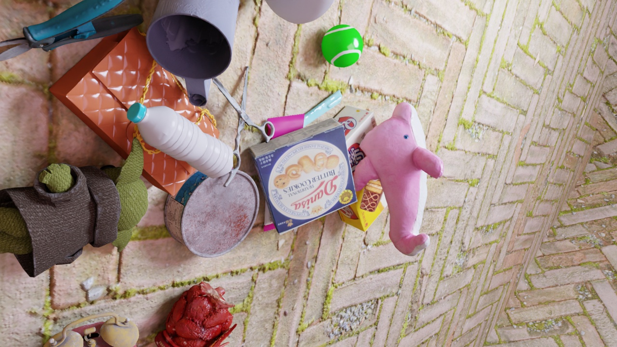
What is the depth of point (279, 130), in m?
0.711
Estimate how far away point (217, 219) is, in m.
0.600
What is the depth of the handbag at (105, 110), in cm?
50.5
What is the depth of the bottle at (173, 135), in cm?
48.2
